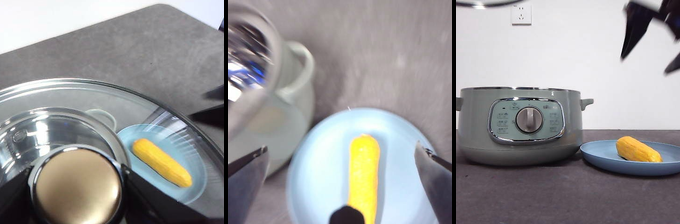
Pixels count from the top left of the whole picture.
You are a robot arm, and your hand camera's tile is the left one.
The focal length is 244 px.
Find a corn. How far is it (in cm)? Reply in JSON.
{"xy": [162, 162], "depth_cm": 49.5}
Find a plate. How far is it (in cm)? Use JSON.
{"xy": [137, 135], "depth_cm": 56.9}
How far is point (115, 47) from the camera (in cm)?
81.3
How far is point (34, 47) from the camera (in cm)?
80.5
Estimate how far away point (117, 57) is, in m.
0.77
